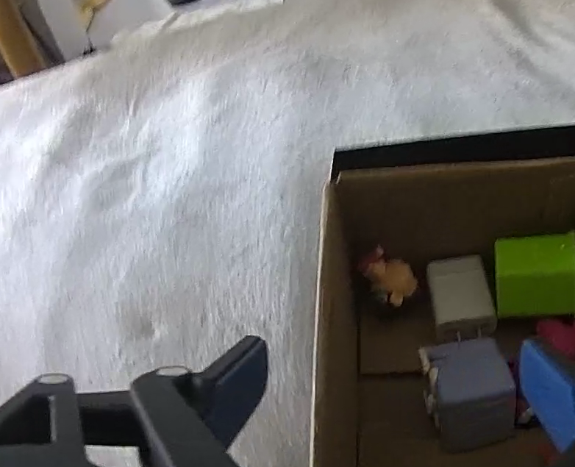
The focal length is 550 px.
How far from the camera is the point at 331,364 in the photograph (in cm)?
23.9

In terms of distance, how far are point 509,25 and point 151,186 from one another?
42.3cm

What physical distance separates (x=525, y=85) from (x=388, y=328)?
297 millimetres

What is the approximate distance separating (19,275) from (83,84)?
0.341 m

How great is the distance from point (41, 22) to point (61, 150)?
1.266 metres

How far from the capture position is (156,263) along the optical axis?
42.6cm

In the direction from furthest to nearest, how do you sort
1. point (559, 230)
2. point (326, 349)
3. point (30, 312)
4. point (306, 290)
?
1. point (30, 312)
2. point (306, 290)
3. point (559, 230)
4. point (326, 349)

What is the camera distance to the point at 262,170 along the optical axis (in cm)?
47.4

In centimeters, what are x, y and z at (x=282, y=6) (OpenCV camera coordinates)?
(-1.5, -30.7, 70.3)

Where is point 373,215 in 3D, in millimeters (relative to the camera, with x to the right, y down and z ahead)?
(48, -10, 303)

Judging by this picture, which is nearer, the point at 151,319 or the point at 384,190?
the point at 384,190

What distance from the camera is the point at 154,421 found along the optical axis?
0.279 feet

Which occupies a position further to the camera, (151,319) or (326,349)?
(151,319)

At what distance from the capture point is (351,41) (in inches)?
23.68

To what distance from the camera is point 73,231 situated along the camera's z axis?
48.8 cm

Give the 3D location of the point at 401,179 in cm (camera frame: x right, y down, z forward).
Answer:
(6.0, -2.9, 28.4)

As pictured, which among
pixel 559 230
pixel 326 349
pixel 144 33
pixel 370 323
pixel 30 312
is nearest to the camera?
pixel 326 349

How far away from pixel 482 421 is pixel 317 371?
92 millimetres

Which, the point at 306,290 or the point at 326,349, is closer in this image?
the point at 326,349

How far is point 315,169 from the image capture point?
45.5 cm

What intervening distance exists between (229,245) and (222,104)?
0.218 metres

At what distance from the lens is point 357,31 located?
610 millimetres

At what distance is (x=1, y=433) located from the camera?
0.082 metres
